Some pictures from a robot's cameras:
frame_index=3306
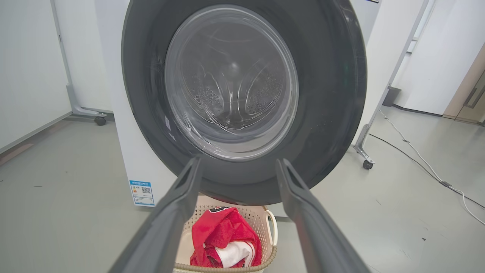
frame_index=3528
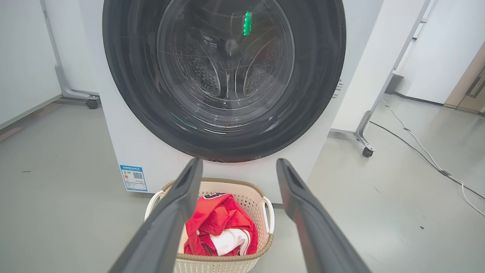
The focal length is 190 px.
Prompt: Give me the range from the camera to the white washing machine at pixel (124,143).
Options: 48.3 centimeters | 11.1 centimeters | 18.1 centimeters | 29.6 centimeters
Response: 48.3 centimeters

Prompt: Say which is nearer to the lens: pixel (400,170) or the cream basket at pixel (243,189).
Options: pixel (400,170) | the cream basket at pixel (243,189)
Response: the cream basket at pixel (243,189)

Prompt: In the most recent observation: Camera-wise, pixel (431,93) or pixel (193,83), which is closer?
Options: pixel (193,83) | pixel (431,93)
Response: pixel (193,83)

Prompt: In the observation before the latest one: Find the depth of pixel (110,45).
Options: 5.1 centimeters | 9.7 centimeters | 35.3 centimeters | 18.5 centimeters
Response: 35.3 centimeters

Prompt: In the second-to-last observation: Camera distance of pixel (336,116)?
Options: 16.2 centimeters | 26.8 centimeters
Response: 26.8 centimeters

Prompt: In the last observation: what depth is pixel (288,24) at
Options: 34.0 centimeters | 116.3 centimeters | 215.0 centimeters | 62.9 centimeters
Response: 34.0 centimeters

